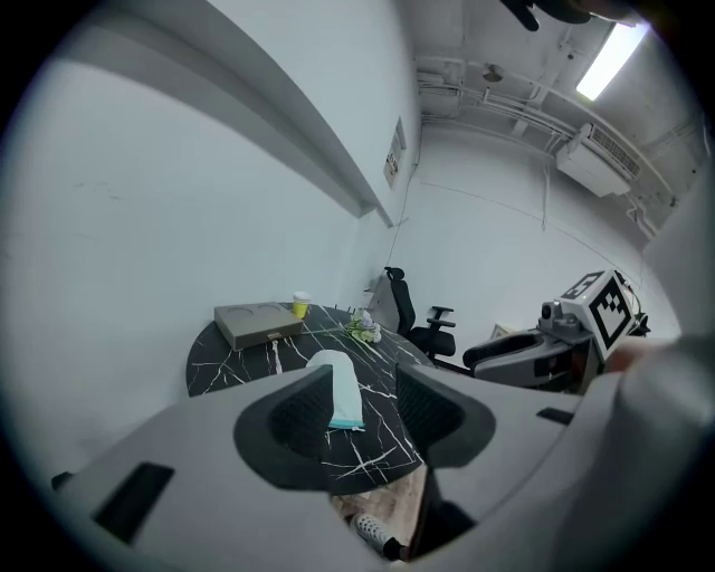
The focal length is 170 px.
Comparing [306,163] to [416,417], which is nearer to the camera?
[416,417]

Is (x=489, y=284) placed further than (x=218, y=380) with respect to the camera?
Yes

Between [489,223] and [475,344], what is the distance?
1.452 metres

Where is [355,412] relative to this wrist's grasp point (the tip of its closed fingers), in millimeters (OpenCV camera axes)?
(-17, 200, 175)

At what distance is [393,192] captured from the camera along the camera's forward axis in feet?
4.930

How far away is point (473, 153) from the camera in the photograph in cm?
155.5

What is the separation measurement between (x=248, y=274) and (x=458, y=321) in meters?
2.076

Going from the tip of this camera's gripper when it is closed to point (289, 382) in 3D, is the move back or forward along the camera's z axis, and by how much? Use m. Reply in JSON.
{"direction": "back", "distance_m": 0.041}

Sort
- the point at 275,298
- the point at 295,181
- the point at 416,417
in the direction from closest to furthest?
1. the point at 416,417
2. the point at 295,181
3. the point at 275,298

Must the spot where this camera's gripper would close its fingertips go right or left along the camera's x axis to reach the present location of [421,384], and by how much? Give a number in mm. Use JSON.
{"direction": "right", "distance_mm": 21}

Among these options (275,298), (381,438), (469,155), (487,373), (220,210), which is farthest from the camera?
(469,155)

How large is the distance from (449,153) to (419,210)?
2.915ft

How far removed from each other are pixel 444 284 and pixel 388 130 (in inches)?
63.52

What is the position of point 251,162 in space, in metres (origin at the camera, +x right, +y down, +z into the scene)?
(-0.361, -0.407, 0.431)

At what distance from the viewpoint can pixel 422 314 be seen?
6.400 feet

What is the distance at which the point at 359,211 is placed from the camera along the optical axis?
1.316 metres

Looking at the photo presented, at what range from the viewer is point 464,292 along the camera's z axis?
1778mm

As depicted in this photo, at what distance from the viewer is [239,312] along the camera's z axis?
47.1 cm

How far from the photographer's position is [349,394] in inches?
12.46

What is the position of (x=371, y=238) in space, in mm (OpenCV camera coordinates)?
(99, -417, 1490)

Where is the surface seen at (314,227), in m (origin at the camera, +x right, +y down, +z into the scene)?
(-0.250, -0.312, 0.874)

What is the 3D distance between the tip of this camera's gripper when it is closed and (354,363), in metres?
0.428

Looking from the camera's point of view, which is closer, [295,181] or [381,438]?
[381,438]

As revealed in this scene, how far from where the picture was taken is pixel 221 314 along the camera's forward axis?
16.51 inches

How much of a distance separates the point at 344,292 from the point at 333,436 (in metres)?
1.206

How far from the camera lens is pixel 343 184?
3.236 feet

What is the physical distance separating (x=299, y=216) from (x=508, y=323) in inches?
93.90
